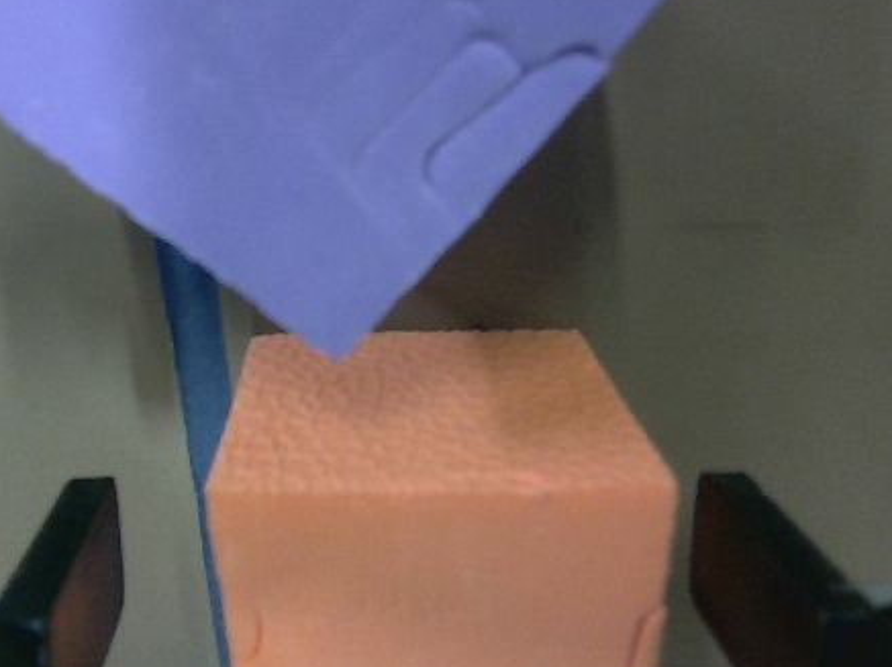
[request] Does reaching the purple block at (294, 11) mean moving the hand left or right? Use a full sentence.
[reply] With respect to the fingers, the purple block at (294, 11) is located on the left.
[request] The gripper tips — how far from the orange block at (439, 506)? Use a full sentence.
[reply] Measured from the fingertips, the orange block at (439, 506) is 1.6 inches away.
